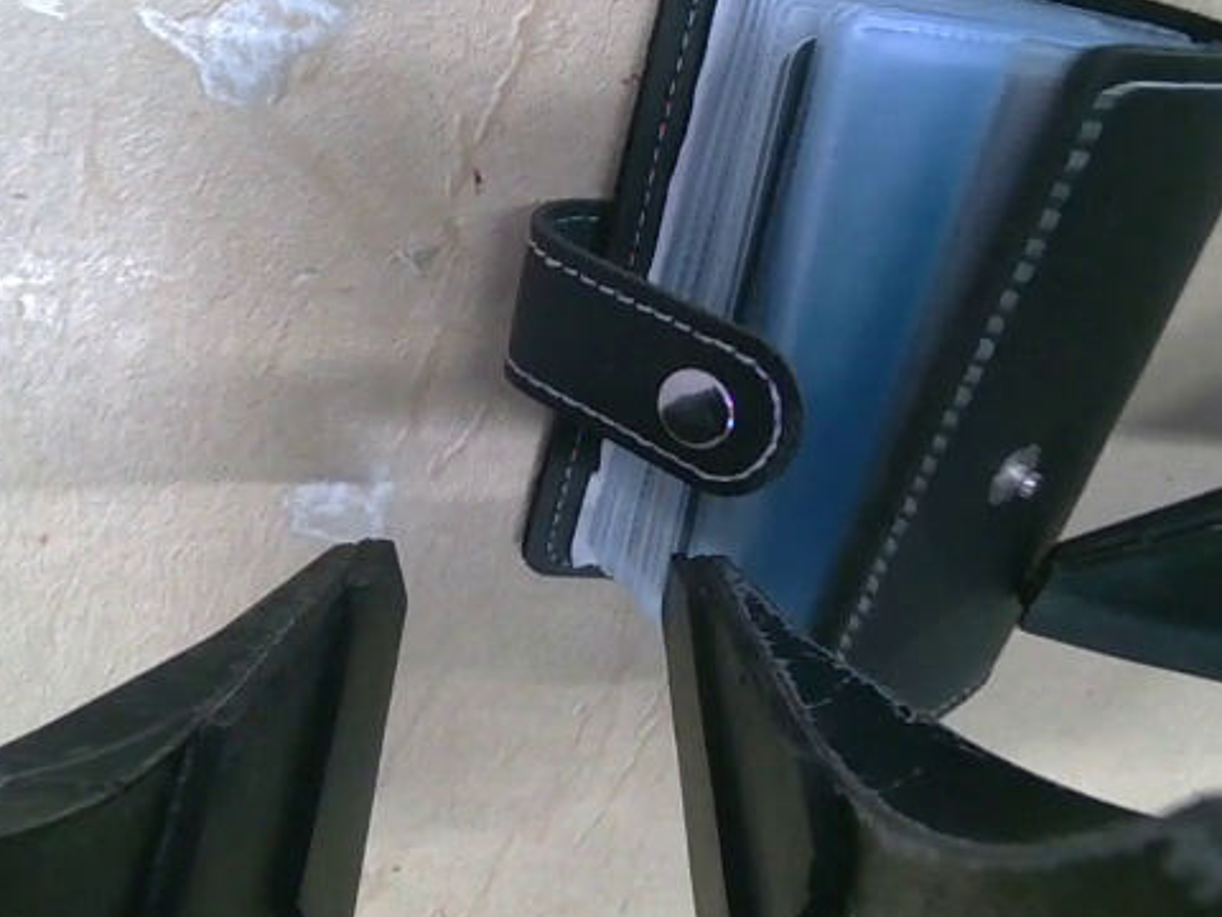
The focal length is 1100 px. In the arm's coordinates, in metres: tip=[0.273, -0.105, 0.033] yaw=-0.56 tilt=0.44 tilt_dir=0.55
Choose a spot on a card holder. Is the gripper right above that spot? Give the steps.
Card holder: pixel (1123, 253)
Spot straight below the gripper: (504, 470)
Error right in the image ≈ 0.073 m
Error up in the image ≈ 0.043 m
Image right, in the arm's axes = (cos(yaw), sin(yaw)) = (cos(-0.56), sin(-0.56)) = (0.847, -0.531)
Image up, in the arm's axes = (-sin(yaw), cos(yaw)) = (0.531, 0.847)
Move = error right × image right + error up × image up = 0.073 × (0.847, -0.531) + 0.043 × (0.531, 0.847) = (0.085, -0.002) m
Target = tip + move = (0.273, -0.105) + (0.085, -0.002) = (0.358, -0.107) m
Distance to move = √(0.085² + (-0.002)²) = 0.085 m
Lined up (within 0.02 m)? 0.085 ≥ 0.02, so no
